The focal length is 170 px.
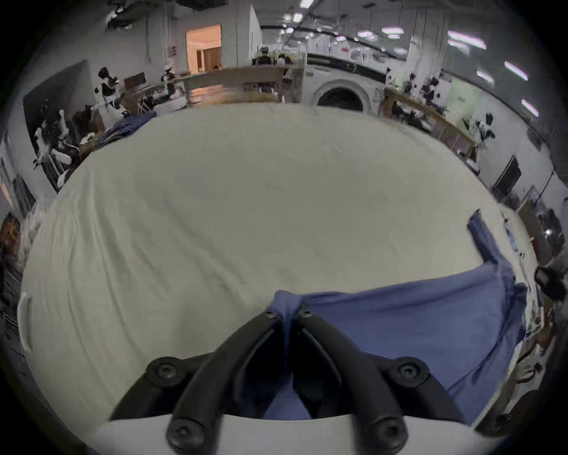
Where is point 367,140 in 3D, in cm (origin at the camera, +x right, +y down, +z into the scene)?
(23.7, -24.8, 39.9)

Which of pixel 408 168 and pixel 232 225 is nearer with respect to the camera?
pixel 232 225

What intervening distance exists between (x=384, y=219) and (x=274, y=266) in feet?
0.58

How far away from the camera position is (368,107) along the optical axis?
3.039 ft

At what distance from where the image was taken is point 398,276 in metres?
0.17

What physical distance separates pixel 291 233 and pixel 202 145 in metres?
0.29

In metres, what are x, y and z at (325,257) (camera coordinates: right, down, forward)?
(0.046, 0.033, 0.181)

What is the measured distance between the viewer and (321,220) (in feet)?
0.69

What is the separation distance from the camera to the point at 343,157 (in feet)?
1.04

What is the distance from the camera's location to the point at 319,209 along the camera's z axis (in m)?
0.22

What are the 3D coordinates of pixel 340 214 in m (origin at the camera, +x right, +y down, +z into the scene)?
(0.077, -0.018, 0.221)

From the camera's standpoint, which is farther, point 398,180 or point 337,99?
point 337,99

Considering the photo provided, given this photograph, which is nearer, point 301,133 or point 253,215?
point 253,215

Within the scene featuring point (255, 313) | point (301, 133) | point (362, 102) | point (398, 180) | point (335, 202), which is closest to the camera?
point (255, 313)

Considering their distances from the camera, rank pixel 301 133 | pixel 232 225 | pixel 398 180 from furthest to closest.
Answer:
1. pixel 301 133
2. pixel 398 180
3. pixel 232 225

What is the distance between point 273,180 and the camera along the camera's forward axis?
0.822 feet

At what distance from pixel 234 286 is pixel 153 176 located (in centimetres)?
26.6

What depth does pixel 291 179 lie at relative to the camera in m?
0.26

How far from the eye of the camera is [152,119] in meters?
0.53

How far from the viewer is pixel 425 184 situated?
0.999 ft

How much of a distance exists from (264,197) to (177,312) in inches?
6.94

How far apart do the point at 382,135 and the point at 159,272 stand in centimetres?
66.7

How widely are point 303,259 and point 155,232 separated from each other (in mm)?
190
